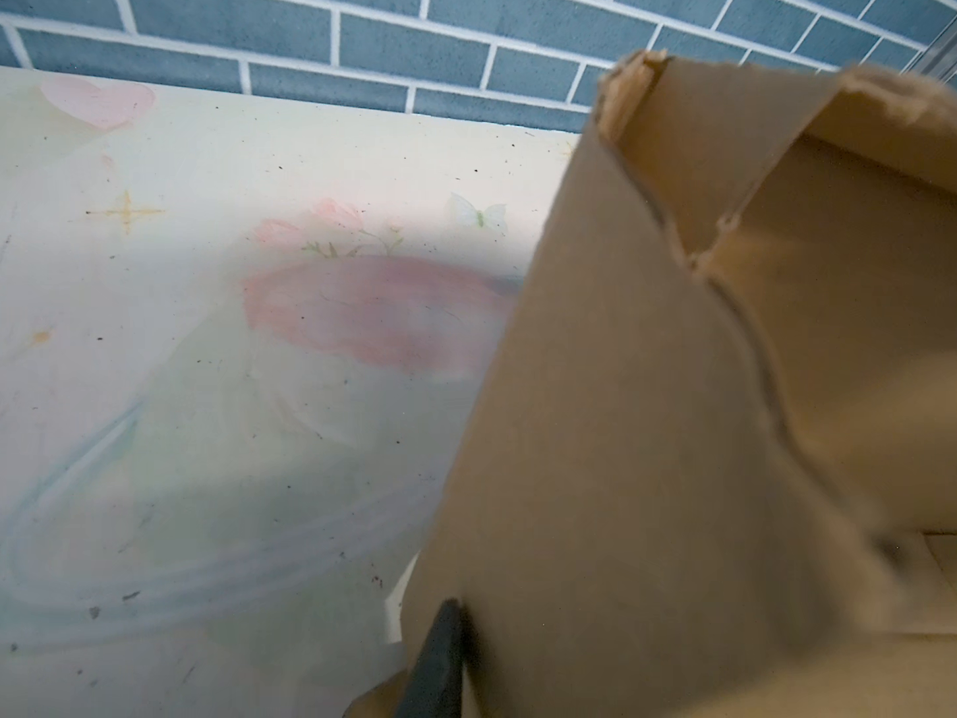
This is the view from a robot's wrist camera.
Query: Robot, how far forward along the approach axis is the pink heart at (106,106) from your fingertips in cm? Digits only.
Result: 24.2
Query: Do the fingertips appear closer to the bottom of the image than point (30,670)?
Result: Nope
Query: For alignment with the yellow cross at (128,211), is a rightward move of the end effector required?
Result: Nope
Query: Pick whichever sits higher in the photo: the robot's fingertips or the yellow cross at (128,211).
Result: The yellow cross at (128,211)
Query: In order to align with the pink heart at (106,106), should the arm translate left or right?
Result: left
